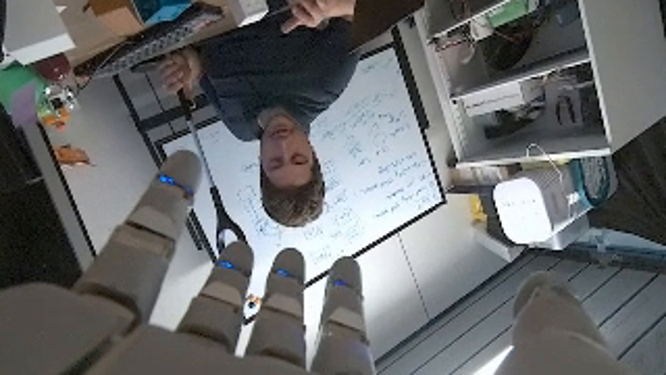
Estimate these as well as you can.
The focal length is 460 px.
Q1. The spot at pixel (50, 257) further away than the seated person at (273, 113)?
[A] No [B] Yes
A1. A

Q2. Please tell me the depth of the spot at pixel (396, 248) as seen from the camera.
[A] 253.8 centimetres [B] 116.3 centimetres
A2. A

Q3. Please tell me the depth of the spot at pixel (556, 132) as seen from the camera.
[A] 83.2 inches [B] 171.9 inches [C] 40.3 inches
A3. A

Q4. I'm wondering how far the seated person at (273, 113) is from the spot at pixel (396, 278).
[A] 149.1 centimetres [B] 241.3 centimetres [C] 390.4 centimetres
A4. A

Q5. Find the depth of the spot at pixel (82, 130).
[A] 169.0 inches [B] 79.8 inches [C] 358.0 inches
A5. B

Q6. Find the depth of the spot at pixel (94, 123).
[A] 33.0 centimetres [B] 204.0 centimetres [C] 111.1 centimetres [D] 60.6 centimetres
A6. B

